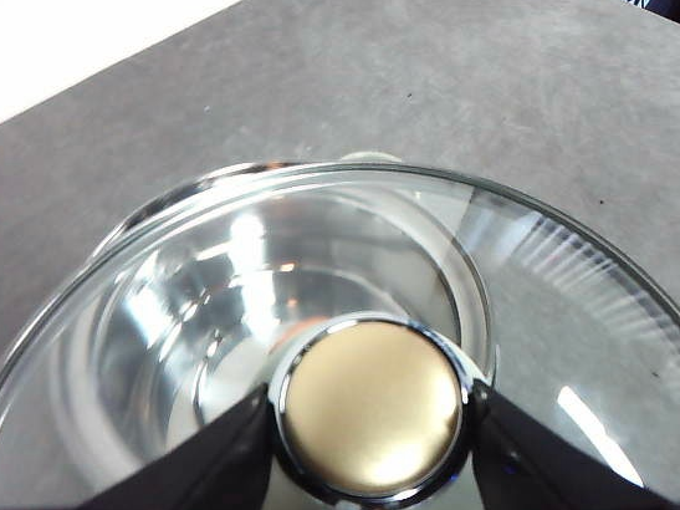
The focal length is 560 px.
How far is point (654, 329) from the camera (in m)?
0.187
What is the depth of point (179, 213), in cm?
20.1
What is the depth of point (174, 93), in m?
0.635
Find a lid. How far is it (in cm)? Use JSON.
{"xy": [561, 347], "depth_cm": 46.7}
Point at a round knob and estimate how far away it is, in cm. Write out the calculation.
Pixel: (368, 411)
Endpoints: (271, 379), (469, 445)
Span in pixels = √((469 − 271)² + (445 − 379)²) = 209 px
Physical span ≈ 4.2 cm
Distance = focal length × physical span ÷ span in pixels = 560 × 4.2 ÷ 209 = 11.3 cm
